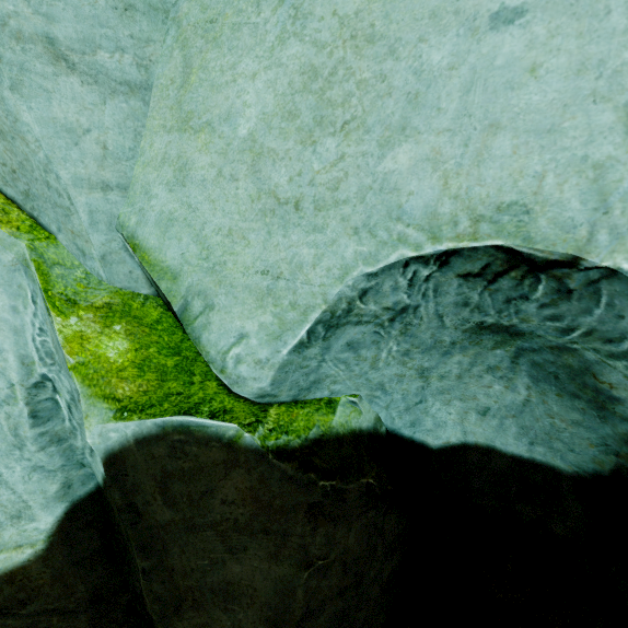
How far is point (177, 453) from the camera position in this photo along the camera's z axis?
3.90ft

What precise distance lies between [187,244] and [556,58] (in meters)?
1.16

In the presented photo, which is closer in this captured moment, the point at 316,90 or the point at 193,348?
the point at 316,90

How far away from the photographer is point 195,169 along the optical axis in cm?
124

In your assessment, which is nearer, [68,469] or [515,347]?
[515,347]

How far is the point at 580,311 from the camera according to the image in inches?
36.2

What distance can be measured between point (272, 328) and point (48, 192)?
3.31 ft

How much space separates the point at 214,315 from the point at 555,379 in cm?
115

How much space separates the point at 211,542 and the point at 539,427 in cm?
127

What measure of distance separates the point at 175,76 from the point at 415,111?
34.7 inches

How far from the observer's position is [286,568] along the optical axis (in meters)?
1.26

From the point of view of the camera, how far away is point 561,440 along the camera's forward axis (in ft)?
4.10

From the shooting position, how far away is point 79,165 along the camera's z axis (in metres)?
1.29

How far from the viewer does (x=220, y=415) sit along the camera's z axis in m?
1.21

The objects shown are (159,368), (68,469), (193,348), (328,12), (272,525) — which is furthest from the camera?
(68,469)

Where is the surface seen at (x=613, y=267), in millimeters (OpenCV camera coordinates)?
(694, -108, 800)

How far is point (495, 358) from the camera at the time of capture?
1.23 meters

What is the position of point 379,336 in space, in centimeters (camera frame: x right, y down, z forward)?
(23, 8, 124)

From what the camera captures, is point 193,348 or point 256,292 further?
point 193,348

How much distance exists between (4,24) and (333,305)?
4.44 ft

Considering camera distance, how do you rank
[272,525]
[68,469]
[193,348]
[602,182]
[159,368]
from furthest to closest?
1. [68,469]
2. [193,348]
3. [159,368]
4. [272,525]
5. [602,182]

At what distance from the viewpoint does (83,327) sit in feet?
4.29

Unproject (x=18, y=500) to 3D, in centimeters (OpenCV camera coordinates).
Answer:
(-131, 83, 158)
